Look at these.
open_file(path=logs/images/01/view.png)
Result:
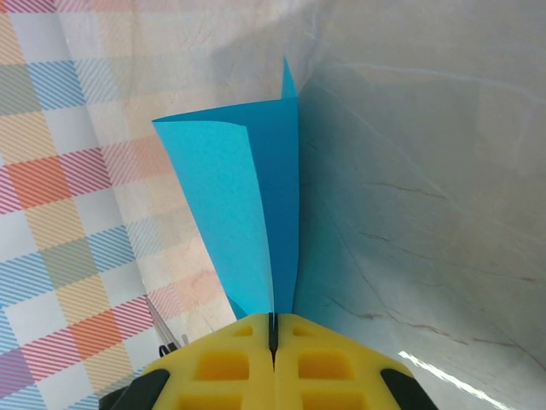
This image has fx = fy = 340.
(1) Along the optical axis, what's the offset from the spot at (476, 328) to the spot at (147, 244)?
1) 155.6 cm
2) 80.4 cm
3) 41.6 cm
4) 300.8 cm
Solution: 3)
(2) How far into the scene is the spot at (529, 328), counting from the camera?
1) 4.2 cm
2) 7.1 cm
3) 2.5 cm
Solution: 2)
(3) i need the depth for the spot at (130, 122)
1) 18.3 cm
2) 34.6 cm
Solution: 2)
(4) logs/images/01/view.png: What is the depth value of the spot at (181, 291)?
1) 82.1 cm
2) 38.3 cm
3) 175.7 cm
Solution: 2)
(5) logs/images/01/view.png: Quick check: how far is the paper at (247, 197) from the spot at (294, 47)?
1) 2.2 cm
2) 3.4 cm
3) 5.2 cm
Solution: 3)
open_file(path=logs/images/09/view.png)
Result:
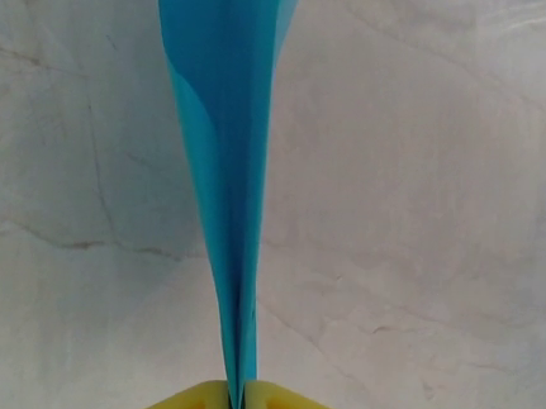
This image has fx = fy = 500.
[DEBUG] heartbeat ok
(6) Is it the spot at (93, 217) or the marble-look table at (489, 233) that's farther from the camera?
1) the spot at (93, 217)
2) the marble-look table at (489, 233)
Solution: 2)
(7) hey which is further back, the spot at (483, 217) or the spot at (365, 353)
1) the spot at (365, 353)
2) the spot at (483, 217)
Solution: 2)
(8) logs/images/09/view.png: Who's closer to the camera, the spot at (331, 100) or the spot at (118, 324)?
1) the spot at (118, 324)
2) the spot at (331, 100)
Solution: 1)
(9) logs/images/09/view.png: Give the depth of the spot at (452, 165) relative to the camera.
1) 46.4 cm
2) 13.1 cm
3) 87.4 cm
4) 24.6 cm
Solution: 4)
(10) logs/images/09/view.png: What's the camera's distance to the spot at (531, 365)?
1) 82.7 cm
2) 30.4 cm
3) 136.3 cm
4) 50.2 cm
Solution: 2)
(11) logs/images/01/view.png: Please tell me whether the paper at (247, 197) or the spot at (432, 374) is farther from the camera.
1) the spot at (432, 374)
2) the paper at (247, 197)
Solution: 2)
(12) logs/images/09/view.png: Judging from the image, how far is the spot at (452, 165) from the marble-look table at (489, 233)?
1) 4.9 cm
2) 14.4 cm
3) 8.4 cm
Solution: 1)
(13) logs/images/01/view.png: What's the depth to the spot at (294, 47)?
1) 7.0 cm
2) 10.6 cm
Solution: 2)
